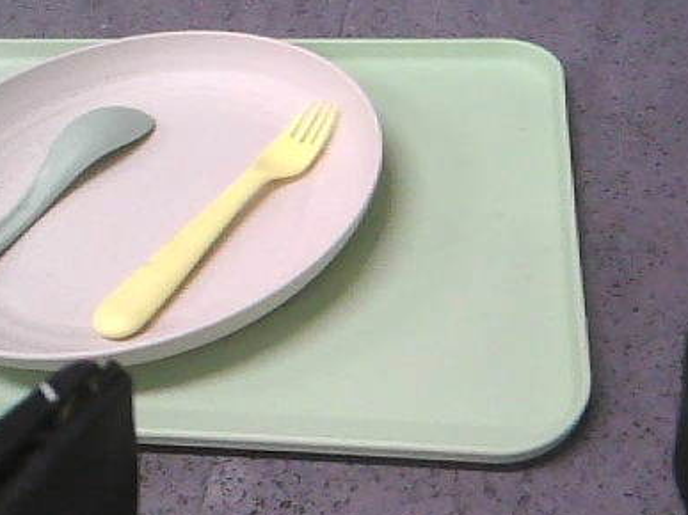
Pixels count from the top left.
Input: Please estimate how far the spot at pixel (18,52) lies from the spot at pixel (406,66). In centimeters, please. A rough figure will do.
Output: 23 centimeters
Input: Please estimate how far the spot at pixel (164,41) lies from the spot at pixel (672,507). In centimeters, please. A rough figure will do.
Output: 34 centimeters
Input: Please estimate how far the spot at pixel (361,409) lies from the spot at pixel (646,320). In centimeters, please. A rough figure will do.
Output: 12 centimeters
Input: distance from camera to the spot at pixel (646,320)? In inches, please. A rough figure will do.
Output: 14 inches
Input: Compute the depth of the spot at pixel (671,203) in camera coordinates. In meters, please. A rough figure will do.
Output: 0.39 meters
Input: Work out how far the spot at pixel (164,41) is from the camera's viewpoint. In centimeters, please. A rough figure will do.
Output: 47 centimeters
